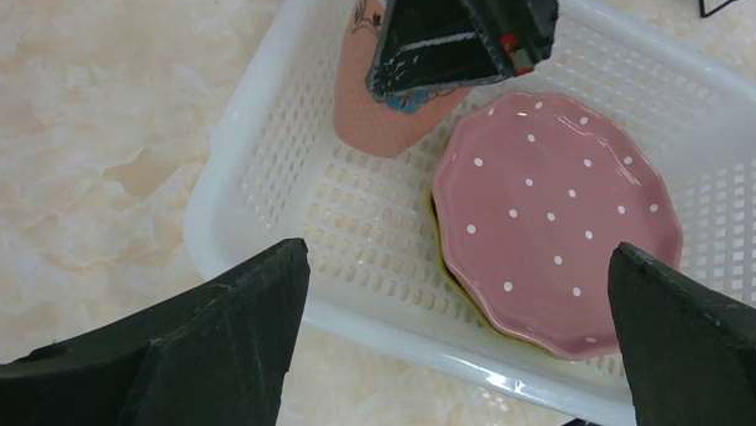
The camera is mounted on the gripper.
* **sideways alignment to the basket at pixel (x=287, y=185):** left 10.5 cm
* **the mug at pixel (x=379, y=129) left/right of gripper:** left
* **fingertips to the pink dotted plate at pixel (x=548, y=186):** 25.5 cm
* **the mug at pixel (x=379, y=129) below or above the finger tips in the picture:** above
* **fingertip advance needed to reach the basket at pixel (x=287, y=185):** 13.9 cm
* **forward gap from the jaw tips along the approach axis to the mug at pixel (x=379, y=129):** 14.6 cm
